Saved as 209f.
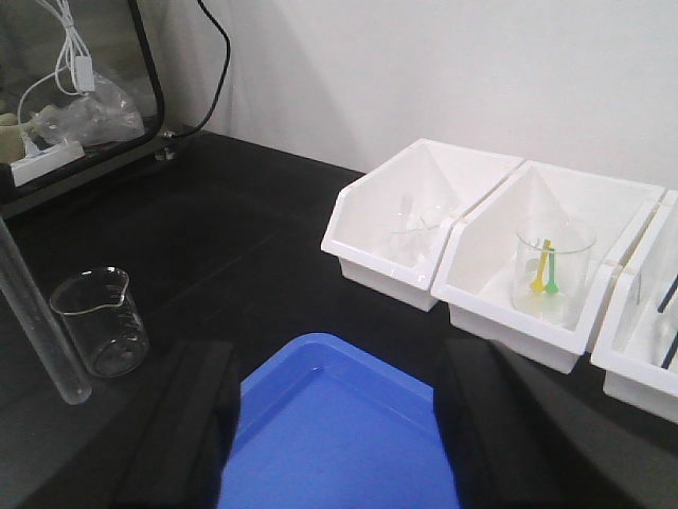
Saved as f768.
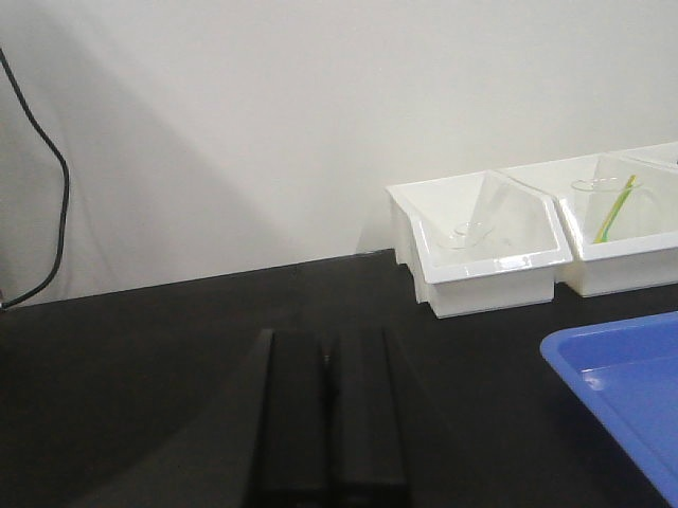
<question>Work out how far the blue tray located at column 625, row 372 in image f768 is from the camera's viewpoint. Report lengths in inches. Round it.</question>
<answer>approx. 17 inches</answer>
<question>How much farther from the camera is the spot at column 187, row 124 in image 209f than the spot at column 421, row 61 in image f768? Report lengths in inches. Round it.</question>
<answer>19 inches</answer>
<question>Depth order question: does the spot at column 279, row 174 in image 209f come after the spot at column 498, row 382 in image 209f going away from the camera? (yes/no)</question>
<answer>yes</answer>
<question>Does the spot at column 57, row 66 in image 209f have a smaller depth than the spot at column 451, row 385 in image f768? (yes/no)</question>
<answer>no</answer>
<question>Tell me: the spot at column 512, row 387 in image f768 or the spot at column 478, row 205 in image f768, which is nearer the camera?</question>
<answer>the spot at column 512, row 387 in image f768</answer>
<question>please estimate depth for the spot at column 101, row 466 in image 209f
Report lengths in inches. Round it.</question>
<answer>approx. 3 inches</answer>
